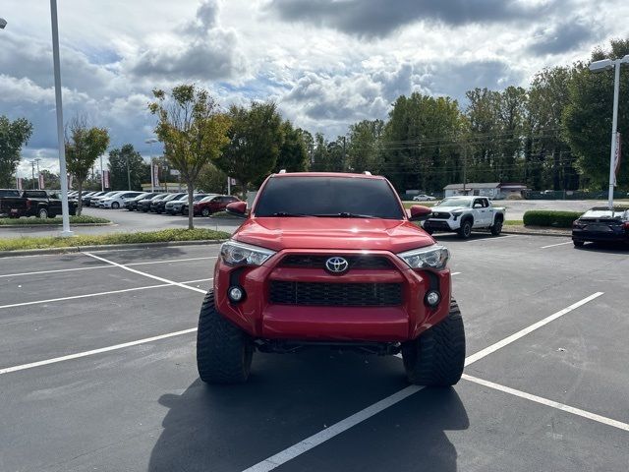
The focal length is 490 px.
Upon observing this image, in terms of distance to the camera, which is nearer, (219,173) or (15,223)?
(15,223)

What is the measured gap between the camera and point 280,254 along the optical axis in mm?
3619

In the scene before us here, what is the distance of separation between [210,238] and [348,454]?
46.3ft

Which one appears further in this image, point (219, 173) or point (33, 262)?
point (219, 173)

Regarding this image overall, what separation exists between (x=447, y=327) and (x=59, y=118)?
50.6 feet

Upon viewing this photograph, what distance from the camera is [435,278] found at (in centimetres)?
377

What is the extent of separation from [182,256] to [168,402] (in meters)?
9.55

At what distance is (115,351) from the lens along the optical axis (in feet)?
16.8

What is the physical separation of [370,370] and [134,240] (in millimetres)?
12171

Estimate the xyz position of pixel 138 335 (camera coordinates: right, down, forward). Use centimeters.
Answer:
(-205, 116, 567)

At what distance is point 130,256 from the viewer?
511 inches

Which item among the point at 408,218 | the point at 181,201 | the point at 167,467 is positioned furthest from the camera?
the point at 181,201

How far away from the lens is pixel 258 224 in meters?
4.41

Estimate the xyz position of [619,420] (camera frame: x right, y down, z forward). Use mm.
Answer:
(2309, 1394, 3691)

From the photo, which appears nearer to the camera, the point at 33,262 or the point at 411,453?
the point at 411,453

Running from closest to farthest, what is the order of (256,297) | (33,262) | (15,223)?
(256,297) < (33,262) < (15,223)

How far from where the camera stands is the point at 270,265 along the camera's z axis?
361cm

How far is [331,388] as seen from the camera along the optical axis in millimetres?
4230

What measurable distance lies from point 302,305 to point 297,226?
829mm

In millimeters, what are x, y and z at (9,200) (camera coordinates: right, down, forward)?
(-15442, -1815, 24688)

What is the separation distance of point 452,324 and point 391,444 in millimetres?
1145

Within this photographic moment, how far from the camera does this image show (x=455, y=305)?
421 centimetres

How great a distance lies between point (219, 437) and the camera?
3.34 m
